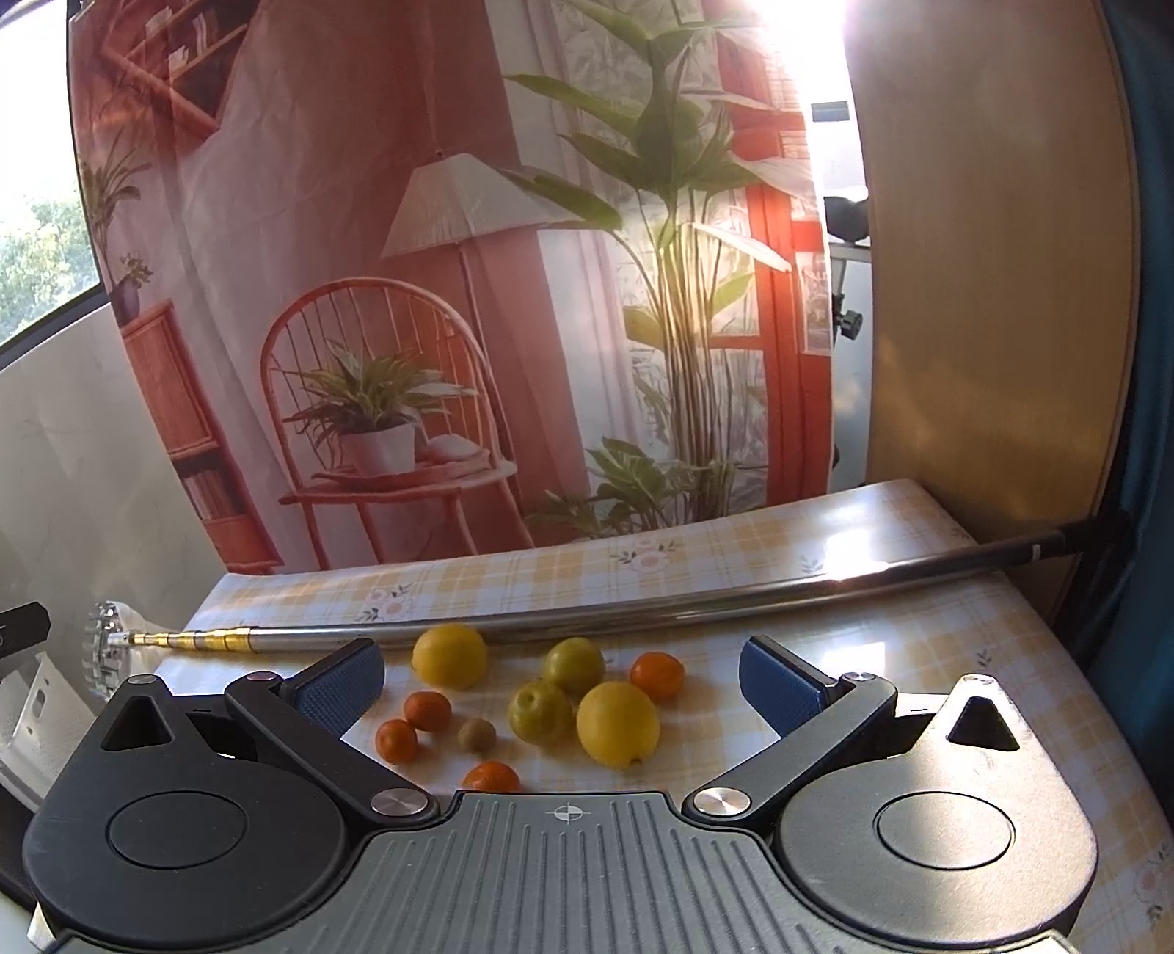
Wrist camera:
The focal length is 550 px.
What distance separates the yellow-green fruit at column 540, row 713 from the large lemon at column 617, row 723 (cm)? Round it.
Just about 6 cm.
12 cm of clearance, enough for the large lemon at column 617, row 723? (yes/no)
yes
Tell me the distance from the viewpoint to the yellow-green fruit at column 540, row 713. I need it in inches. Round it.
Roughly 14 in from the viewpoint.
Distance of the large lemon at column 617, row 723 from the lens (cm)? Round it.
It's roughly 33 cm from the lens.
